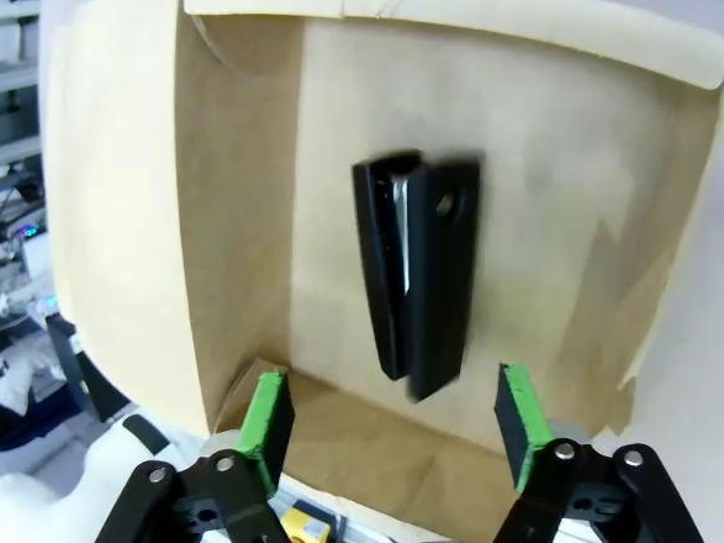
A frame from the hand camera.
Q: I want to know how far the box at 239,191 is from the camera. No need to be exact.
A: It's roughly 21 centimetres from the lens.
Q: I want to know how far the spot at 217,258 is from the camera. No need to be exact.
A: It's roughly 21 centimetres from the lens.
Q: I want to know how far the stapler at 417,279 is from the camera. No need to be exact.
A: It's roughly 20 centimetres from the lens.
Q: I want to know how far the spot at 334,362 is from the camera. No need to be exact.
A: It's roughly 29 centimetres from the lens.
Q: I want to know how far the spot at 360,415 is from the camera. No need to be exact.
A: It's roughly 28 centimetres from the lens.
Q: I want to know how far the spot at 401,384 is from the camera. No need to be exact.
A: It's roughly 27 centimetres from the lens.
